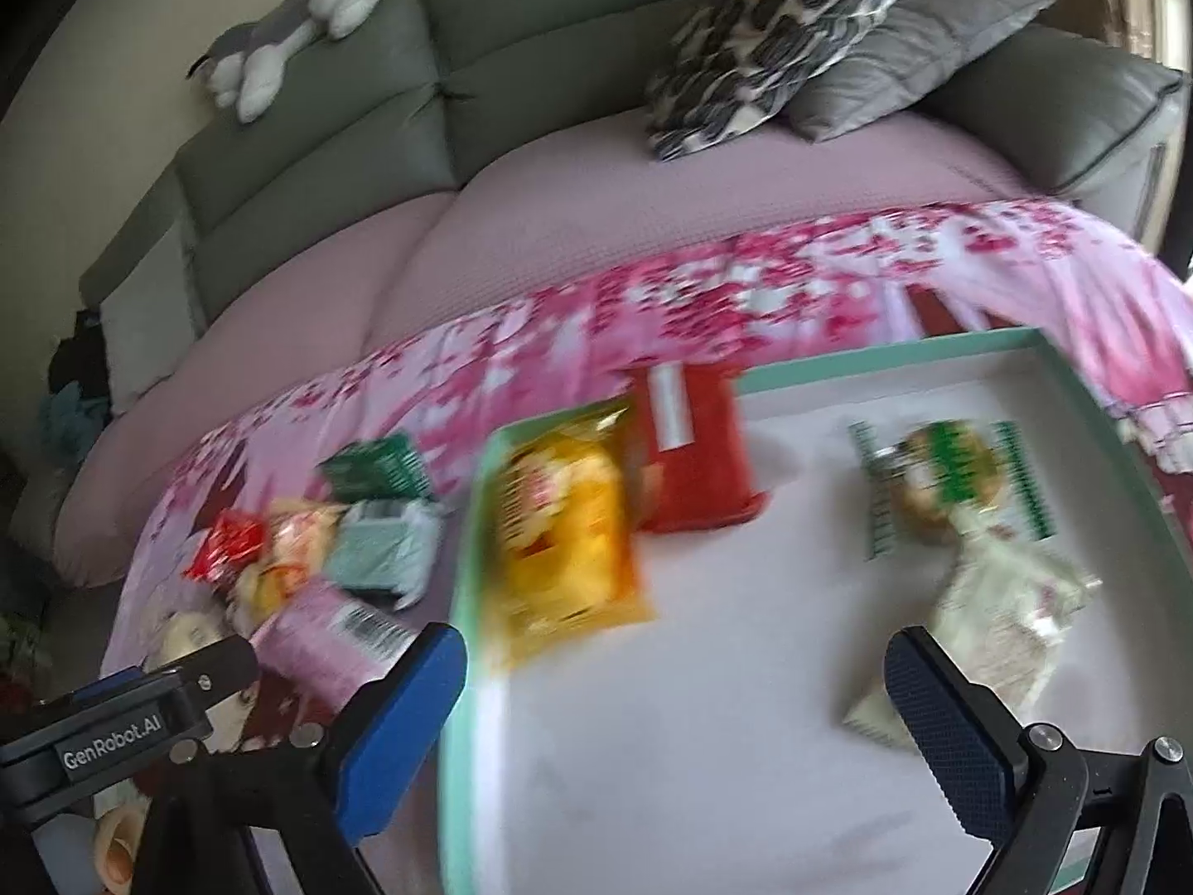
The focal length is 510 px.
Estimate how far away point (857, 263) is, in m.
0.31
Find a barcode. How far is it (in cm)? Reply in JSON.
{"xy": [369, 628], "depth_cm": 18.6}
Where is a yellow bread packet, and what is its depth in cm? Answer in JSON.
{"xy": [562, 505], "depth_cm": 18.3}
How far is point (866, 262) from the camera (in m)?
0.31
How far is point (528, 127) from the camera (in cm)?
72.3
